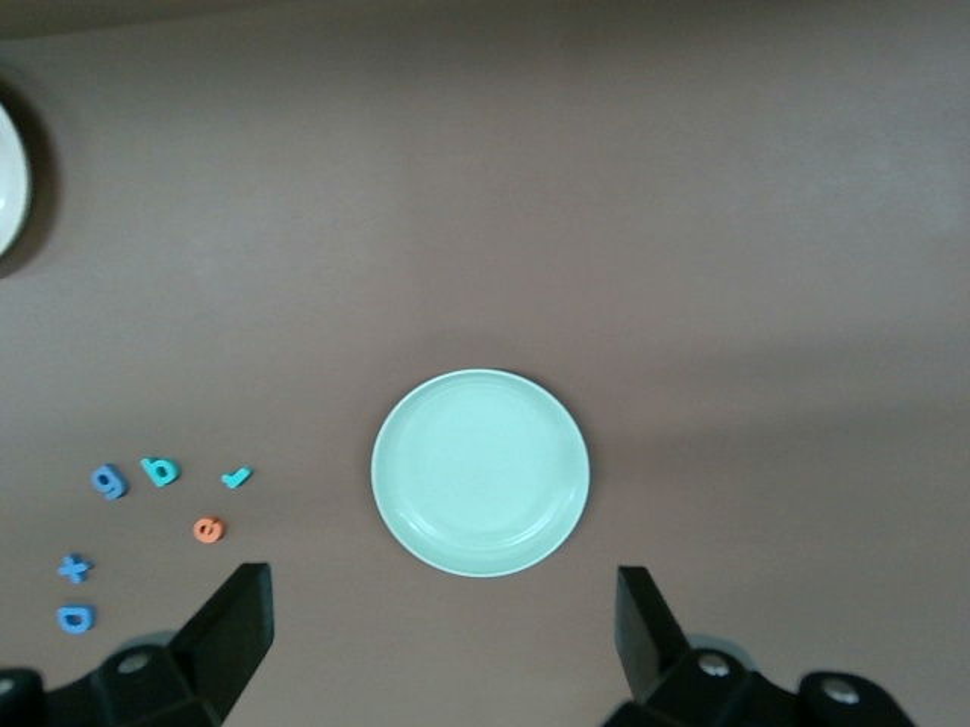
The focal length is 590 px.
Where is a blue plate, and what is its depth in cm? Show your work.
Position in the image: (479, 465)
Endpoints: (372, 473), (588, 473)
Size in pixels = 588 - 372 = 216 px
Real size ≈ 19.9 cm
Depth = focal length · real size / size in pixels = 590 · 19.9 / 216 = 54.4 cm
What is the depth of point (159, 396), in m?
0.56
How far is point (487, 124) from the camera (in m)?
0.51
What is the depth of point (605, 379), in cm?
54.0
